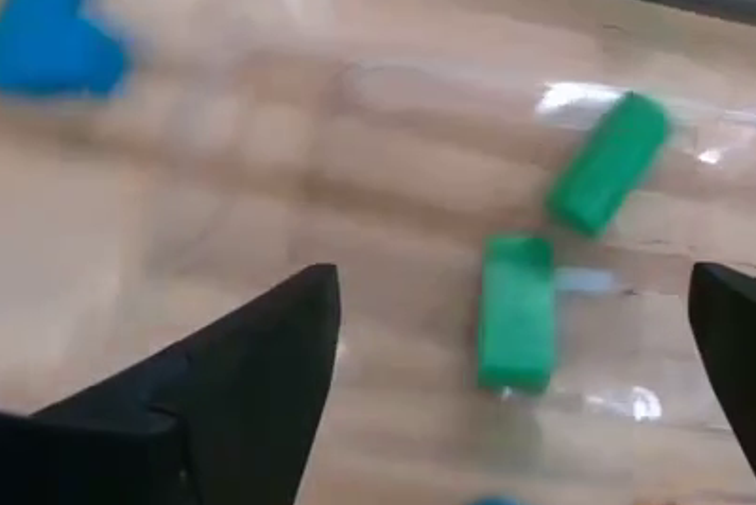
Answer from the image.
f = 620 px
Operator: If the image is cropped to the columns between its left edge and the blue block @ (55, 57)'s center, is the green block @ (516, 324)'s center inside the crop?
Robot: no
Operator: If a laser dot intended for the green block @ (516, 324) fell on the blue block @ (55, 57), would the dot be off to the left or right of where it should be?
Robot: left
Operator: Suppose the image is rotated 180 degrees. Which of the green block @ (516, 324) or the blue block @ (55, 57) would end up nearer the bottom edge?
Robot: the blue block
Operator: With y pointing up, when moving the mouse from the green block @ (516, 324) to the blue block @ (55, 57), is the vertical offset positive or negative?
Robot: positive
